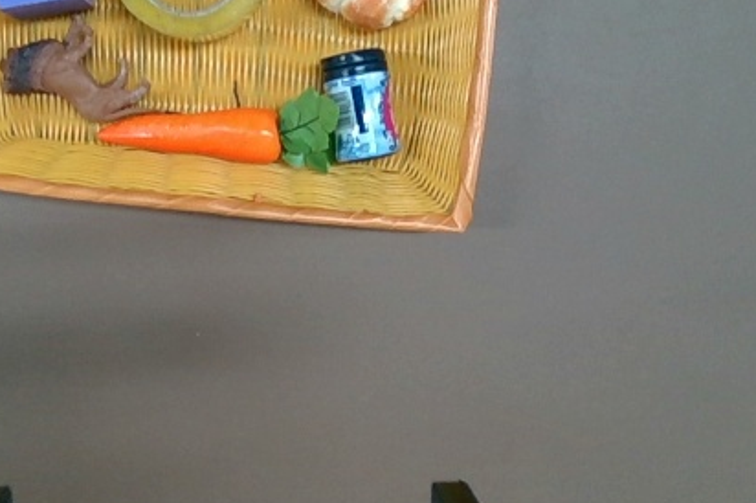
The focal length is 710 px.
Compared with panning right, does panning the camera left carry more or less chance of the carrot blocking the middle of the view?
More

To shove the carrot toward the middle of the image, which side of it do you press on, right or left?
Left

